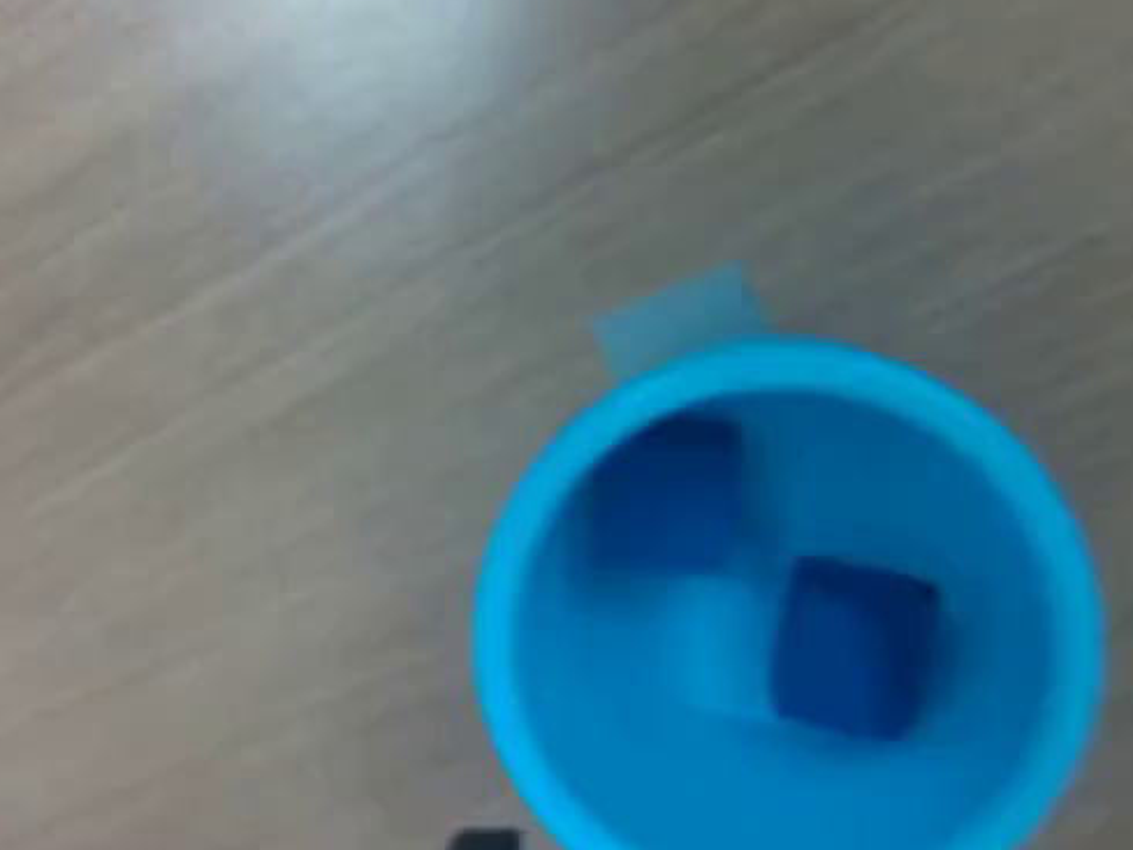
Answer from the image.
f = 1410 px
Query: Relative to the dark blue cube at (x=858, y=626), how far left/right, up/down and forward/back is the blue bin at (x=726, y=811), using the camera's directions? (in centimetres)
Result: 2.6 centimetres to the left / 3.2 centimetres down / 1.0 centimetres back
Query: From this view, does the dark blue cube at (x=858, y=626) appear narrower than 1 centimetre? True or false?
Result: false
